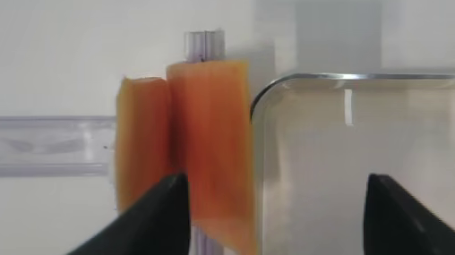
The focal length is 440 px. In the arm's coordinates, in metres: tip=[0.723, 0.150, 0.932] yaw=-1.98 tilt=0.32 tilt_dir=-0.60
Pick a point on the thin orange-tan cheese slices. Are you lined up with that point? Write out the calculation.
Thin orange-tan cheese slices: pixel (186, 150)
Where the gripper would land: (259, 124)
Gap right in the picture ≈ -0.038 m
Gap up in the picture ≈ -0.008 m
Picture right, in the arm's axes = (cos(yaw), sin(yaw)) = (cos(-1.98), sin(-1.98)) = (-0.398, -0.917)
Picture up, in the arm's axes = (-sin(yaw), cos(yaw)) = (0.917, -0.398)
Move = gap right · picture right + gap up · picture up = -0.038 · (-0.398, -0.917) + (-0.008) · (0.917, -0.398) = (0.008, 0.038) m
Target = tip + move = (0.723, 0.150) + (0.008, 0.038) = (0.731, 0.188) m
Distance to move = √(0.008² + 0.038²) = 0.039 m
Lined up (within 0.02 m)? 0.039 ≥ 0.02, so no
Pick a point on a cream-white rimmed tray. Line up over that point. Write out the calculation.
Cream-white rimmed tray: pixel (282, 85)
Where the gripper would land: (259, 124)
Gap right in the picture ≈ 0.014 m
Gap up in the picture ≈ 0.023 m
Picture right, in the arm's axes = (cos(yaw), sin(yaw)) = (cos(-1.98), sin(-1.98)) = (-0.398, -0.917)
Picture up, in the arm's axes = (-sin(yaw), cos(yaw)) = (0.917, -0.398)
Move = gap right · picture right + gap up · picture up = 0.014 · (-0.398, -0.917) + 0.023 · (0.917, -0.398) = (0.016, -0.022) m
Target = tip + move = (0.723, 0.150) + (0.016, -0.022) = (0.739, 0.128) m
Distance to move = √(0.016² + (-0.022)²) = 0.027 m
Lined up before the move (within 0.02 m)? 0.027 ≥ 0.02, so no
